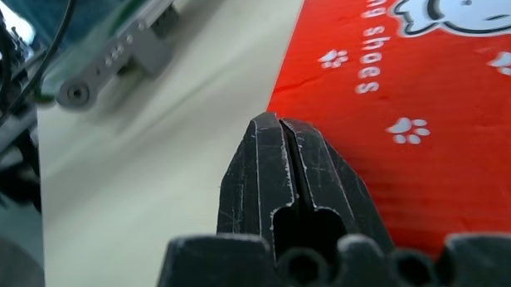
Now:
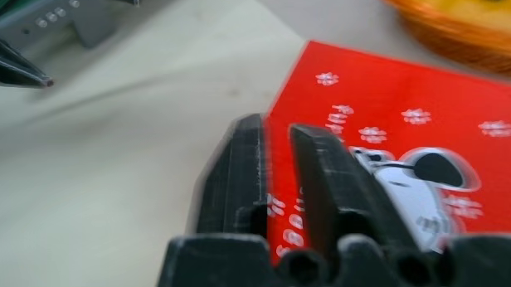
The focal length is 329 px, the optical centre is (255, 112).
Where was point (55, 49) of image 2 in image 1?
[128, 90]
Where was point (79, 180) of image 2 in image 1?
[171, 176]
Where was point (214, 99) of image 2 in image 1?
[272, 67]
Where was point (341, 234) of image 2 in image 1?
on the gripper
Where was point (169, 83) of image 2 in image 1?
[228, 73]
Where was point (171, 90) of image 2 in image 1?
[231, 78]
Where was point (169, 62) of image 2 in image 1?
[223, 59]
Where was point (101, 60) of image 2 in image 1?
[166, 82]
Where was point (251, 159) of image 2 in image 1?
on the gripper
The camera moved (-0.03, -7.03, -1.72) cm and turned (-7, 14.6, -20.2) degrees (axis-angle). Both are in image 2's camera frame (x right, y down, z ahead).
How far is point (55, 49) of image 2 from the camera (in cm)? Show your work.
Same point in image 1: (128, 90)
Lens distortion: small
With the camera's turn undone = (128, 90) rotated by (7, -14.6, 20.2) degrees = (42, -23)
Disparity in y = -23 - 49 = -72 px
Pixels from centre = -23 - 112 = -135 px
Depth = (focal length · move down - pixels from centre · move ahead) / disparity = (329 · (-7.03) - (-135) · (-1.72)) / (-72) = (-2312.87 - 232.2) / (-72) = -2545.07 / (-72) = 35.3 cm
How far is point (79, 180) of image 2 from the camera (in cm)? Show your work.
Same point in image 1: (171, 176)
Lens distortion: small
With the camera's turn undone = (171, 176) rotated by (7, -14.6, 20.2) degrees = (64, 89)
Disparity in y = 89 - 180 = -91 px
Pixels from centre = 89 - 112 = -23 px
Depth = (focal length · move down - pixels from centre · move ahead) / disparity = (329 · (-7.03) - (-23) · (-1.72)) / (-91) = (-2312.87 - 39.56) / (-91) = -2352.43 / (-91) = 25.9 cm
